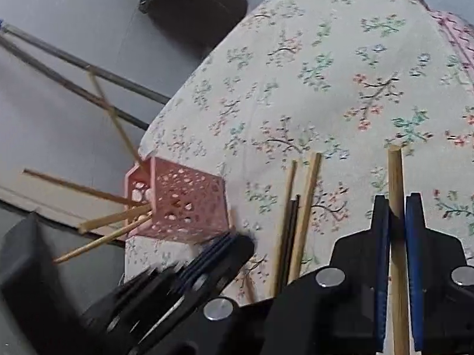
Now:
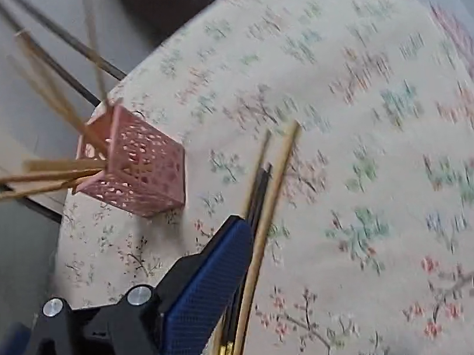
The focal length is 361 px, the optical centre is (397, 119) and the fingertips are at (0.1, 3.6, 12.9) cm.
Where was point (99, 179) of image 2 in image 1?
[148, 225]
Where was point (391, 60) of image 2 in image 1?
[401, 83]
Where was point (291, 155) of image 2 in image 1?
[315, 186]
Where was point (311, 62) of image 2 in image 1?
[325, 89]
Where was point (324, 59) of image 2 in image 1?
[338, 85]
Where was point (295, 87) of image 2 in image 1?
[314, 115]
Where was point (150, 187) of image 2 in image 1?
[194, 224]
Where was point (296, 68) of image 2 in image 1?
[313, 95]
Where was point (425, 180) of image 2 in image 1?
[435, 212]
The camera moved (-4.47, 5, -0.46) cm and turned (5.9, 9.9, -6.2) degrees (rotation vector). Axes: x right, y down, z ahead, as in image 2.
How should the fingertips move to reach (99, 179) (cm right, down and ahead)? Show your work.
Same point in image 1: (148, 225)
Lens distortion: large, but it has little effect on this depth
Without the rotation = (148, 225) rotated by (-5.9, -9.9, 6.2) degrees = (15, 250)
Parallax in x = 15 − 99 = -84 px
Pixels from centre = 15 − 397 = -382 px
Depth = (focal length × move right − pixels from centre × move ahead) ÷ parallax = (361 × (-4.47) − (-382) × (-0.46)) ÷ (-84) = (-1613.67 − 175.72) ÷ (-84) = -1789.39 ÷ (-84) = 21.3 cm
Right of the camera ≈ -24.1 cm
Down from the camera ≈ 4.9 cm
Offset = (right, down, depth) − fingertips = (-24.1, 4.9, 21.3) − (0.1, 3.6, 12.9) = (-24.2, 1.3, 8.4) cm
Would the fingertips close on that exact spot? no
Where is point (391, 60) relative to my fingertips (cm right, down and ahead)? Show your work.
Same point in image 1: (401, 83)
Lens distortion: small
Without the rotation = (401, 83) rotated by (-5.9, -9.9, 6.2) degrees = (340, 117)
Parallax in y = 117 − 60 = 57 px
Pixels from centre = 117 − 119 = -2 px
Depth = (focal length × move down − pixels from centre × move ahead) ÷ parallax = (361 × 5 − (-2) × (-0.46)) ÷ 57 = (1805 − 0.92) ÷ 57 = 1804.08 ÷ 57 = 31.7 cm
Right of the camera = (x − centre x) × depth ÷ focal length = (391 − 397) × 31.7 ÷ 361 = -0.5 cm
Down from the camera = (y − centre y) × depth ÷ focal length = (60 − 119) × 31.7 ÷ 361 = -5.2 cm
Offset = (right, down, depth) − fingertips = (-0.5, -5.2, 31.7) − (0.1, 3.6, 12.9) = (-0.6, -8.8, 18.8) cm
Would the fingertips close on that exact spot? no
